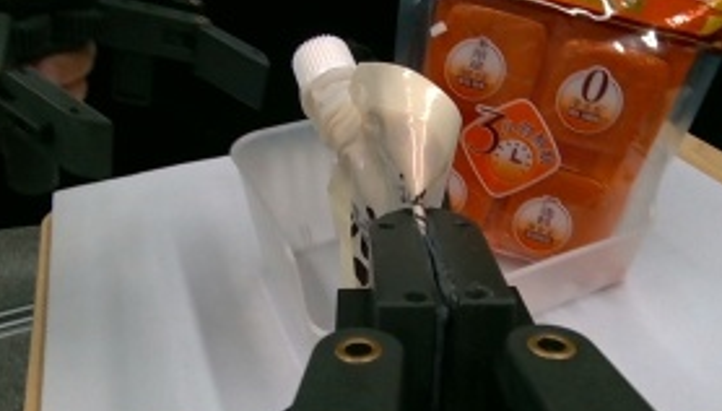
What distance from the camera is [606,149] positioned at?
1.067 ft

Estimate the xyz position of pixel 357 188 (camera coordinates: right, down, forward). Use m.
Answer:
(-0.001, -0.004, 0.129)

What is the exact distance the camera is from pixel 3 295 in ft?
4.51

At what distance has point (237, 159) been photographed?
1.080 ft

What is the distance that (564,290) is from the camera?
33.1 cm

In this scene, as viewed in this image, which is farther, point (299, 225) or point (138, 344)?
point (299, 225)

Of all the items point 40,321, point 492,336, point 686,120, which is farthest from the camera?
point 40,321

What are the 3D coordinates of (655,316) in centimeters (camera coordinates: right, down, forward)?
(18.0, 6.7, 33.8)

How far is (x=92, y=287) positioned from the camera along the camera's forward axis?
0.37m

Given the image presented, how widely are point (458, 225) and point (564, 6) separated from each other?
25.3 cm

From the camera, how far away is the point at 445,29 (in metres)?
0.33

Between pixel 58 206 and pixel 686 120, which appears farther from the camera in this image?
pixel 58 206

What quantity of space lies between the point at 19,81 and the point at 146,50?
81mm

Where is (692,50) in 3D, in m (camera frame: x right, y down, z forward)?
(0.176, -0.082, 0.296)

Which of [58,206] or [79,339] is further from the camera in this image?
[58,206]

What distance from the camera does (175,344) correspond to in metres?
0.33

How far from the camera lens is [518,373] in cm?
6.6

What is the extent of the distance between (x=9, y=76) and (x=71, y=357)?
0.646 feet

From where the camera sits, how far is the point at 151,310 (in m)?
0.35

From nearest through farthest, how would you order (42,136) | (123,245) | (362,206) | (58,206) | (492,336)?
(492,336) < (362,206) < (42,136) < (123,245) < (58,206)

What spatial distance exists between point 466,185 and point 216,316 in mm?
175

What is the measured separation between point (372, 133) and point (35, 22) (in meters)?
0.18

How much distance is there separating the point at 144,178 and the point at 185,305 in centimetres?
16.6
